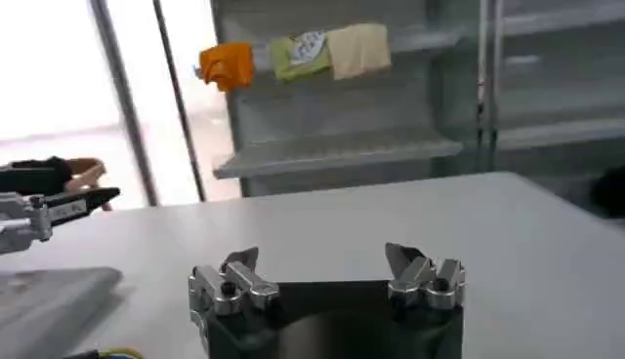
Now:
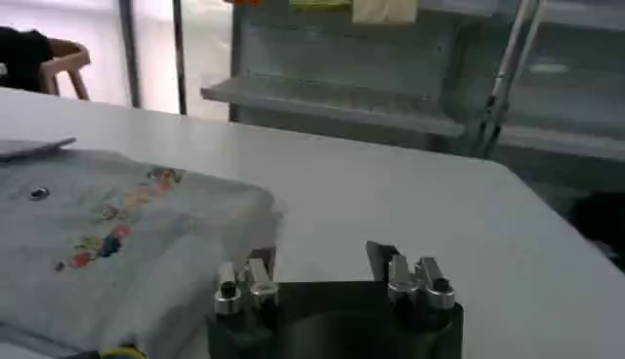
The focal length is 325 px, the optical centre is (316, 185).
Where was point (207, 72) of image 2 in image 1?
[215, 154]
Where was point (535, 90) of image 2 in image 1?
[517, 93]
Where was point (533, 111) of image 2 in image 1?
[522, 112]
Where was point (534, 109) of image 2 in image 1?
[522, 110]
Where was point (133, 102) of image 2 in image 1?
[150, 202]
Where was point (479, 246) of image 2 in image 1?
[509, 249]
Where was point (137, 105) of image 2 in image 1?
[154, 204]
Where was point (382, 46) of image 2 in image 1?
[365, 92]
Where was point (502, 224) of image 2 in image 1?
[524, 225]
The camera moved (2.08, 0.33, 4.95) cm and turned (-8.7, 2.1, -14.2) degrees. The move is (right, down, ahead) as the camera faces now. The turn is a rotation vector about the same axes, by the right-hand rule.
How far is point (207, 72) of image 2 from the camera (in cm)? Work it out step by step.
Same point in image 1: (215, 154)
Lens distortion: small
Corrected for the turn = (215, 154) rotated by (8.7, -2.1, 14.2) degrees = (216, 76)
Parallax in x = 216 - 207 = 9 px, too small to triangulate
Depth ≈ 170.3 cm
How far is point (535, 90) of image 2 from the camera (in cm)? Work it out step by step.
Same point in image 1: (517, 93)
Lens distortion: small
Corrected for the turn = (517, 93) rotated by (8.7, -2.1, 14.2) degrees = (532, 94)
Parallax in y = 94 - 90 = 4 px, too small to triangulate
Depth ≈ 128.4 cm
